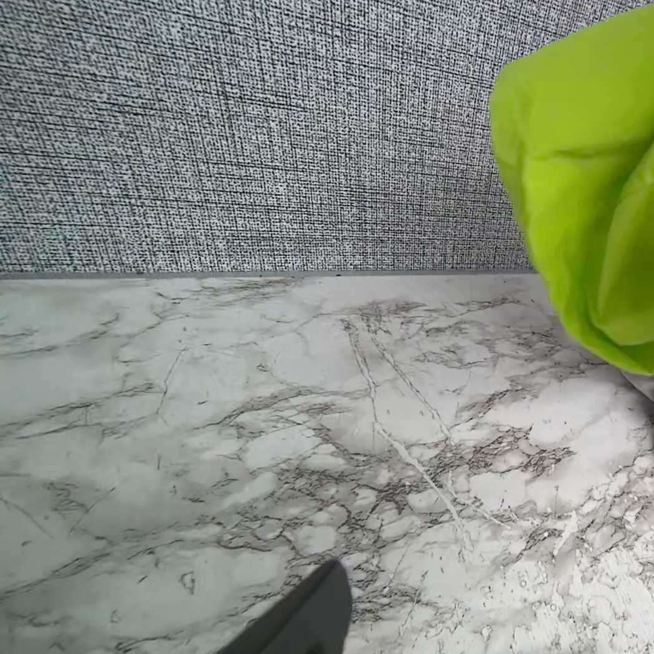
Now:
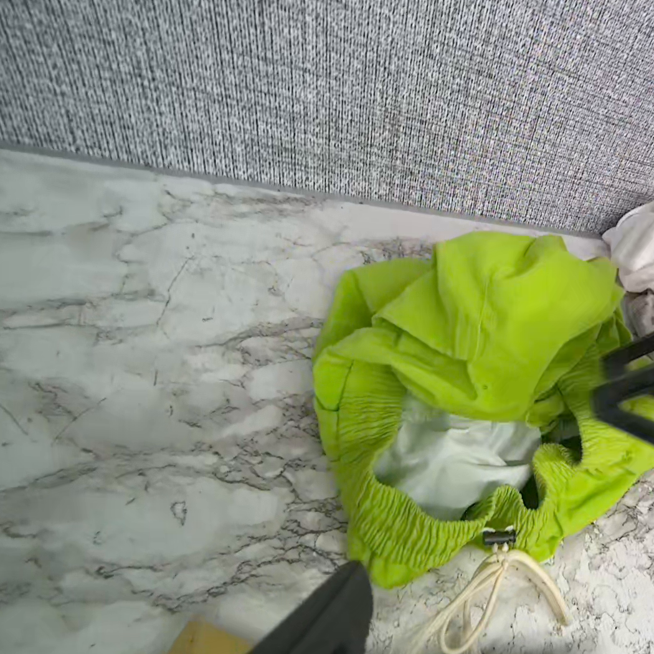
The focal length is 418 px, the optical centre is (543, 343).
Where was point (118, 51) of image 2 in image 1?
[107, 178]
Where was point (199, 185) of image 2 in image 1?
[187, 282]
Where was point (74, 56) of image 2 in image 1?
[68, 189]
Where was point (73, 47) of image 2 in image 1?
[67, 181]
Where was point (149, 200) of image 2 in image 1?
[142, 303]
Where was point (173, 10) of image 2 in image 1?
[153, 137]
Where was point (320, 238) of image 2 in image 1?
[302, 313]
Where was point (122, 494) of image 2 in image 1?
[134, 574]
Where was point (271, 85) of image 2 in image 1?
[245, 185]
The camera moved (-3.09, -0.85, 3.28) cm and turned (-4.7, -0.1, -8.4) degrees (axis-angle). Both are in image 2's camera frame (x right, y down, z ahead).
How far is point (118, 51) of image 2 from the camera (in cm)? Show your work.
In image 1: (107, 178)
Lens distortion: small, but non-square pixels can throw off triangulation
Depth by eye ≈ 38.9 cm
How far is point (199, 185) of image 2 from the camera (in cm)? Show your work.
In image 1: (187, 282)
Lens distortion: small, but non-square pixels can throw off triangulation
Depth by eye ≈ 43.3 cm
